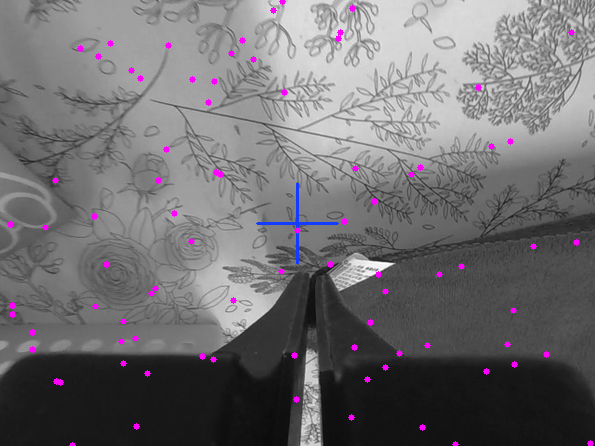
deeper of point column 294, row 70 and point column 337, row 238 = point column 337, row 238
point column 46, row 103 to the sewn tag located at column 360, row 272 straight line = 0.160 meters
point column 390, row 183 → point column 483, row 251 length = 0.058 meters
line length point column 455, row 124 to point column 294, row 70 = 0.076 meters
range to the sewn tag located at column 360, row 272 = 0.196 meters
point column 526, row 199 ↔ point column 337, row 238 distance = 0.095 meters
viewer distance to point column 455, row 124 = 0.178 meters
